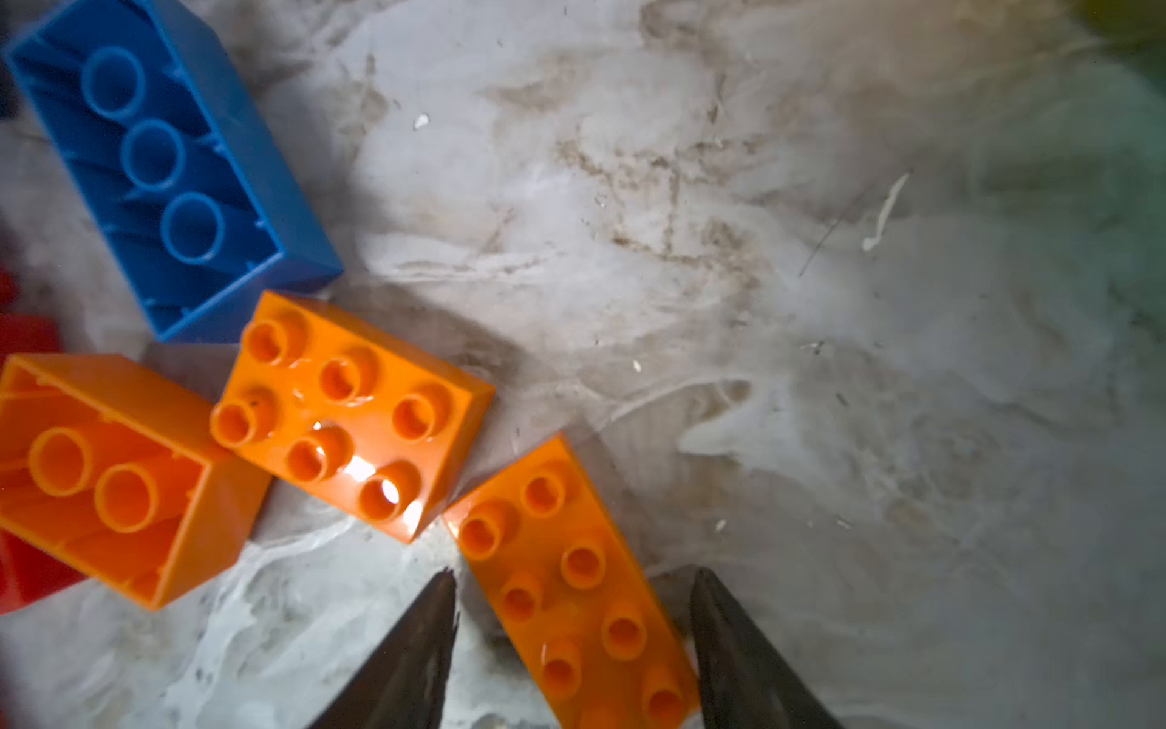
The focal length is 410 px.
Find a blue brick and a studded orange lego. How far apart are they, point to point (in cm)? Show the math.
Blue brick: pixel (123, 69), depth ~ 8.8 cm
Studded orange lego: pixel (540, 542), depth ~ 9.0 cm
Difference across the image ~ 13.2 cm
Depth difference = 9.0 - 8.8 = 0.2 cm
Distance = sqrt(difference across the image**2 + depth difference**2) = sqrt(13.2**2 + 0.2**2) = 13.2 cm
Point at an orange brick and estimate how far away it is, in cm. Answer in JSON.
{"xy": [123, 492], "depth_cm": 8.9}
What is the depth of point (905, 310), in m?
0.09
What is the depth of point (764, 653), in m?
0.07
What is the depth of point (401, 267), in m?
0.10
